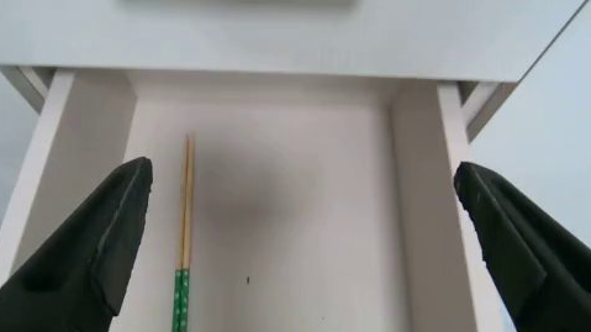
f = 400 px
viewer distance to the spot at pixel x=138, y=131: 0.485 m
viewer distance to the spot at pixel x=126, y=64: 0.315 m
viewer distance to the spot at pixel x=140, y=331: 0.383 m
viewer distance to the spot at pixel x=352, y=203: 0.470 m
viewer distance to the spot at pixel x=190, y=273: 0.415 m
viewer distance to the spot at pixel x=491, y=304: 0.284 m
